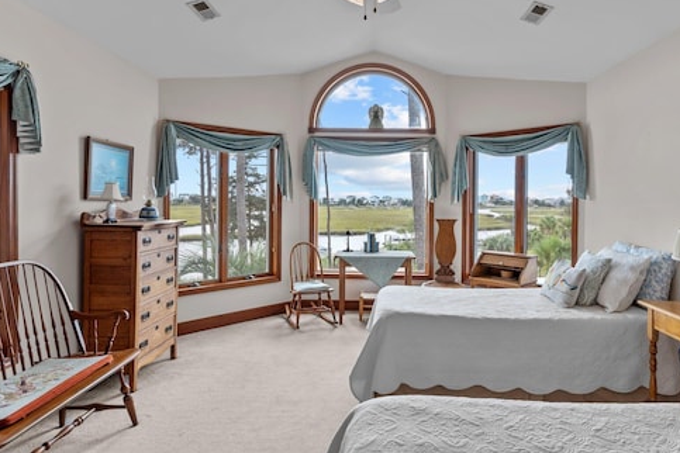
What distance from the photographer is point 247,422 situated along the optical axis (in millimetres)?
2881

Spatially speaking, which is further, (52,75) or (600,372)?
(52,75)

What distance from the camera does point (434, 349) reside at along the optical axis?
113 inches

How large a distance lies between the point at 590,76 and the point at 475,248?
2.13 meters

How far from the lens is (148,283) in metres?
3.64

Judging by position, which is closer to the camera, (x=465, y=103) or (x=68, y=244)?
(x=68, y=244)

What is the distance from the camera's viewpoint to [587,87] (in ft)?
14.1

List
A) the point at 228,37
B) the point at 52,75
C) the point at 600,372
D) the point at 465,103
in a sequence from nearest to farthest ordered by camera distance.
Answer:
the point at 600,372 < the point at 52,75 < the point at 228,37 < the point at 465,103

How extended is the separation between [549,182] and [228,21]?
344 cm

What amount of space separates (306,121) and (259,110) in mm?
532

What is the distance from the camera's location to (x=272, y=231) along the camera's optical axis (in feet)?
17.5

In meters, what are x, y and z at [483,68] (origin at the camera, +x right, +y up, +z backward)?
(1.49, 1.64, -4.62)

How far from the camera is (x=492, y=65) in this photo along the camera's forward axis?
14.7 feet

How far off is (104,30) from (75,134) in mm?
799

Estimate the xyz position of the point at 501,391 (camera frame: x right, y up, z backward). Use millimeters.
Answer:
(999, -1013, -2836)

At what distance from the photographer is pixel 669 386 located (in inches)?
107

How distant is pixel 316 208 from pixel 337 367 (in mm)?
2195

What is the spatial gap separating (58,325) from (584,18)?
4.23 metres

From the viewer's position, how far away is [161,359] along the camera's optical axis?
4047 millimetres

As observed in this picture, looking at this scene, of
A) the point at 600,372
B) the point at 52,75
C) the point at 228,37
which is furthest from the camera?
the point at 228,37

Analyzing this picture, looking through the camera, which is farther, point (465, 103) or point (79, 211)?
point (465, 103)

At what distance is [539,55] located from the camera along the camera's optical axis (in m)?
3.92

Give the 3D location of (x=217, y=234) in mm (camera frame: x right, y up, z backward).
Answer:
(-1276, -73, -5053)
